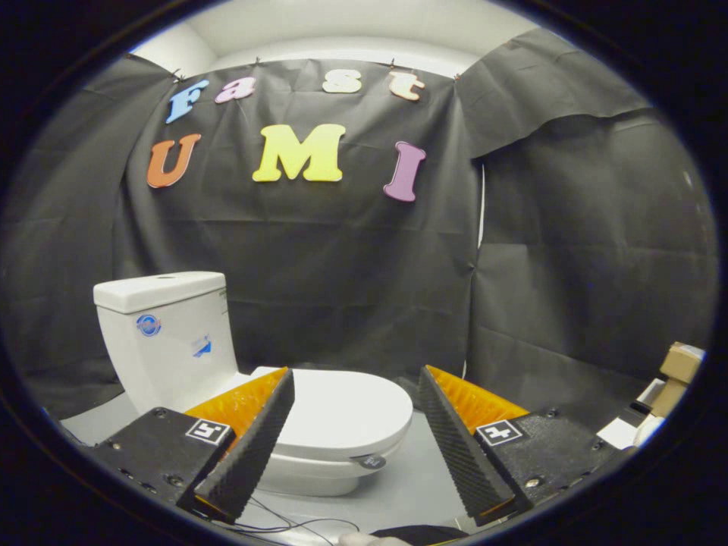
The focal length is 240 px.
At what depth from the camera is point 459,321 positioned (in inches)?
39.59

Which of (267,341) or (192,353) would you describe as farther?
(267,341)

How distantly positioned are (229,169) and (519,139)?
3.951 feet

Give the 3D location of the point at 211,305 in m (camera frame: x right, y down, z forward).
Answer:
(-0.387, 0.093, 0.531)

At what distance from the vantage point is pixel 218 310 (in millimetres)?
557

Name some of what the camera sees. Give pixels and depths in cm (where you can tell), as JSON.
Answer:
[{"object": "tank", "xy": [165, 334], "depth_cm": 33.9}, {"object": "toilet lid", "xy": [343, 414]}]

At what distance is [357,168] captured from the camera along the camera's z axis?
965 millimetres

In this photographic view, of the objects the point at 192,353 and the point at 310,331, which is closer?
the point at 192,353

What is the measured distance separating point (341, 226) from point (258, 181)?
1.421ft

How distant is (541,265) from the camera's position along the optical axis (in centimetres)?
64.4

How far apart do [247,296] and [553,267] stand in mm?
1218

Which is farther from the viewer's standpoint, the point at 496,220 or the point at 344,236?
the point at 344,236

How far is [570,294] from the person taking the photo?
0.530m

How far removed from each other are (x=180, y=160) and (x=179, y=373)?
1084 mm

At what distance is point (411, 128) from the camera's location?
95.1cm

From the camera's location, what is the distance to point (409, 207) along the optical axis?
103.6 cm

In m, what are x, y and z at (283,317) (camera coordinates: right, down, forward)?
(-0.372, 0.236, 1.078)

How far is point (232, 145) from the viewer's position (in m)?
0.848
